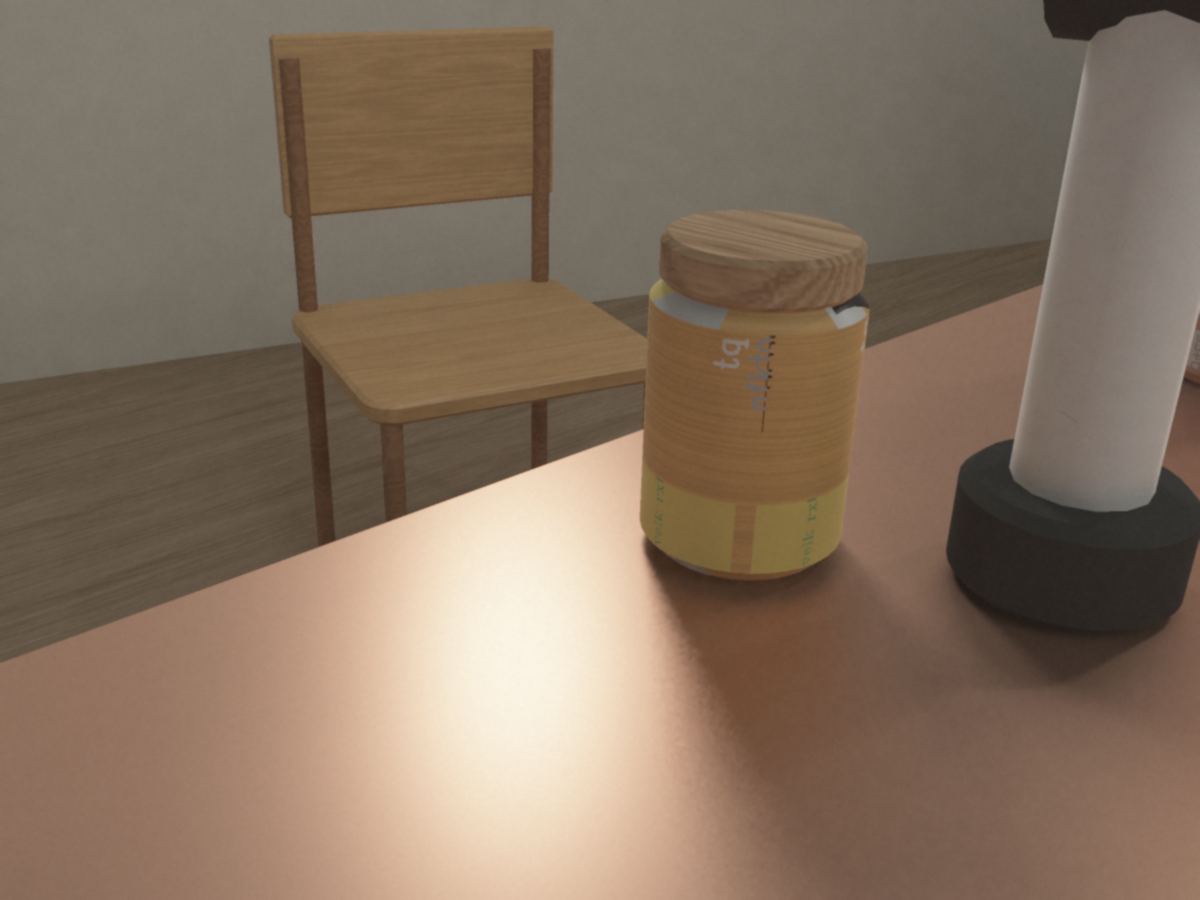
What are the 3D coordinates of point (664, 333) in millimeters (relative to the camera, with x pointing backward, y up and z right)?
(-361, 34, 19)

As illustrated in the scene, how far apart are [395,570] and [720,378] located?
0.119m

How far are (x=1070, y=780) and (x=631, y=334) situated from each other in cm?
149.0

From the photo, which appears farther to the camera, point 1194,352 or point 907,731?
point 1194,352

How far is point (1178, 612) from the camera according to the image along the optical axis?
37.3 cm

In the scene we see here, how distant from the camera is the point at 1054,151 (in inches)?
154.92

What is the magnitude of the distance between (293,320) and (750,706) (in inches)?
62.11

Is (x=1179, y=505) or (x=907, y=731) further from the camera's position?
(x=1179, y=505)

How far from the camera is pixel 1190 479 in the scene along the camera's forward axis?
1.500 feet

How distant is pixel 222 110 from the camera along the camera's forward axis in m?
2.722

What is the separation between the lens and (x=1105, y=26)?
0.314 meters

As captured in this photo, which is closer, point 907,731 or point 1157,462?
point 907,731

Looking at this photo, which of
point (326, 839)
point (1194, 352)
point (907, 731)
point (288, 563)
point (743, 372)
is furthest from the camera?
point (1194, 352)

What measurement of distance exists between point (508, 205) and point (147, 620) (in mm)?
2858

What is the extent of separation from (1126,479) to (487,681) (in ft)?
0.624

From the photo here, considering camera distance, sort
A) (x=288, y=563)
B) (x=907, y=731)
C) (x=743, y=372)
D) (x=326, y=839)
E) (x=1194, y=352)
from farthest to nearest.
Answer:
(x=1194, y=352)
(x=288, y=563)
(x=743, y=372)
(x=907, y=731)
(x=326, y=839)

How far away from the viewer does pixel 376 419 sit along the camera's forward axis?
5.004 feet

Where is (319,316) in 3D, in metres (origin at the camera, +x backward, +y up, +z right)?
(-1.805, 0.196, -0.412)

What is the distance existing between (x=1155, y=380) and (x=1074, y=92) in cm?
394.2

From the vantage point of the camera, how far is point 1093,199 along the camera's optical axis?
0.327m

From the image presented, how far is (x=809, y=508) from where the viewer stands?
1.216ft

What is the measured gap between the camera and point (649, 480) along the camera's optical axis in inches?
15.20

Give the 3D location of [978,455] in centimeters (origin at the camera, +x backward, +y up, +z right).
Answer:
(-38.9, -0.2, 12.0)
